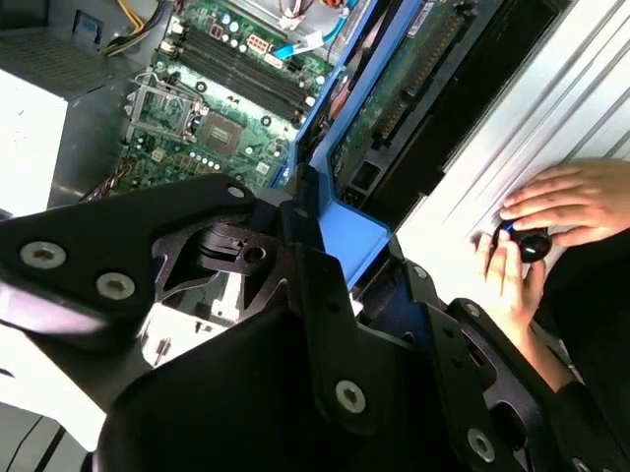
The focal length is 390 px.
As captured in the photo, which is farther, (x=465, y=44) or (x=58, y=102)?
(x=58, y=102)

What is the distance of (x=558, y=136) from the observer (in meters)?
0.45

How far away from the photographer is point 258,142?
0.43 m

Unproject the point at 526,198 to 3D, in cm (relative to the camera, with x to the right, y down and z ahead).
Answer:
(25.6, -4.3, 46.6)

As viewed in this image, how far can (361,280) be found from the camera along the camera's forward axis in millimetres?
139

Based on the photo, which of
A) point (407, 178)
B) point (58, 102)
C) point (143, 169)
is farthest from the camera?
point (143, 169)

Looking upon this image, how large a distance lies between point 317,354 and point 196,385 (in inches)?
0.83

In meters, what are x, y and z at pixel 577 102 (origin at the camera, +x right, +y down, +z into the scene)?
(0.293, -0.146, 0.428)

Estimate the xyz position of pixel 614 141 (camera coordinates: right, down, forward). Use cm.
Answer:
(35.1, -10.9, 45.0)

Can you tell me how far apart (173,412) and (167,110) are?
414 millimetres

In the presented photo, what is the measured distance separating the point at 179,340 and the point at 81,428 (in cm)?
58.4

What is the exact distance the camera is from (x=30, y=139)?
11.29 inches

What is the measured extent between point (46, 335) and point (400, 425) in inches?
2.52

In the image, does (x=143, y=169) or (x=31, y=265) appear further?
(x=143, y=169)

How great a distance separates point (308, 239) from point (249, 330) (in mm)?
37

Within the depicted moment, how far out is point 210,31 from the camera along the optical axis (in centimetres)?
37.0

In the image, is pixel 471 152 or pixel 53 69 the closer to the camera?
pixel 53 69

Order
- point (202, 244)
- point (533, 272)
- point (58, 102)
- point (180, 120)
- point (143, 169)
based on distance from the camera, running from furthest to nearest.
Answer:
point (533, 272) → point (143, 169) → point (180, 120) → point (58, 102) → point (202, 244)

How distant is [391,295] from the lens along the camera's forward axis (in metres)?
0.12

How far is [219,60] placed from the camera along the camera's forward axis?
0.38 m

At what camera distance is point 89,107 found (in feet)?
1.02

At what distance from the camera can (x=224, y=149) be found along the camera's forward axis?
1.432 ft

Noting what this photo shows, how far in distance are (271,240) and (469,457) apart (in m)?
0.07
